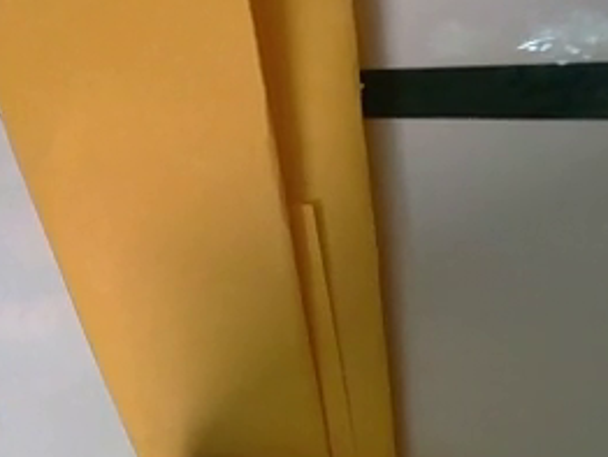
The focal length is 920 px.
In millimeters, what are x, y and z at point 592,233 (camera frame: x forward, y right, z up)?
(68, 20, 0)

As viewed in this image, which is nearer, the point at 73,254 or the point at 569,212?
the point at 569,212

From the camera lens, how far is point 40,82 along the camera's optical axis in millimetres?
92

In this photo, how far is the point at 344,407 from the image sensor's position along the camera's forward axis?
0.265 feet

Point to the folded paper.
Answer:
[131,84]

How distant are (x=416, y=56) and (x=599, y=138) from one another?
0.050 ft

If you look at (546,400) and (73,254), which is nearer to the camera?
(546,400)

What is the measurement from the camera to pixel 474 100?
2.82 inches

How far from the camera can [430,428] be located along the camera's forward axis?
0.261 feet

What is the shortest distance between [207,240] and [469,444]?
0.092 feet

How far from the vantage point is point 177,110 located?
0.265 ft

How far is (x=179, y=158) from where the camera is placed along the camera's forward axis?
0.08 meters

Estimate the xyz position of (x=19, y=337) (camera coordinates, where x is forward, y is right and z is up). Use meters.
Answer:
(0.113, -0.036, -0.014)

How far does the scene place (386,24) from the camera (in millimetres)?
75

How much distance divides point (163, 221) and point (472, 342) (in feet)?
0.10

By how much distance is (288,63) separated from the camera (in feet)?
0.24
